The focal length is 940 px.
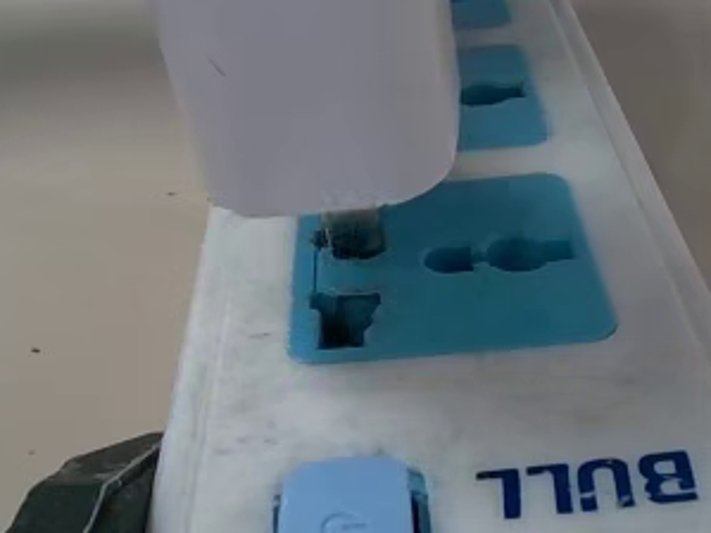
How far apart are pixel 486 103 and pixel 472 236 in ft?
0.14

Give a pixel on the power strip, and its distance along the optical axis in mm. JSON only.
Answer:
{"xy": [529, 527], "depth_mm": 70}

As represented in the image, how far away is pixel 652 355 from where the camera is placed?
3.29 inches

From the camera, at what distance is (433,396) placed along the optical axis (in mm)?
82

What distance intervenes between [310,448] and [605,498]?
0.081 ft

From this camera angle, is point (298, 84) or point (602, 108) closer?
point (298, 84)

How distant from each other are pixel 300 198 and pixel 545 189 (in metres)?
0.04

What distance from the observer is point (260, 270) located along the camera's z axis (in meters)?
0.10

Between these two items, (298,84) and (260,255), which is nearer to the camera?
(298,84)

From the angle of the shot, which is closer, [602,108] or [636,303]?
[636,303]

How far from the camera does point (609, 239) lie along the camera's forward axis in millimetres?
100

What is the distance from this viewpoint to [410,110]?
7.5cm

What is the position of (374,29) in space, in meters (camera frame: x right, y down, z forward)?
(0.001, -0.017, 0.071)

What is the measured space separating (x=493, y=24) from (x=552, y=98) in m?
0.03

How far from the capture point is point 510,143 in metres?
0.12

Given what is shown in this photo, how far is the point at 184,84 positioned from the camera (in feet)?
0.24

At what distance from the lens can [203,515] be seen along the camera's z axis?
7.4cm

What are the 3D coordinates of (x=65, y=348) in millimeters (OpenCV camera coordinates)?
(-51, 15, 167)
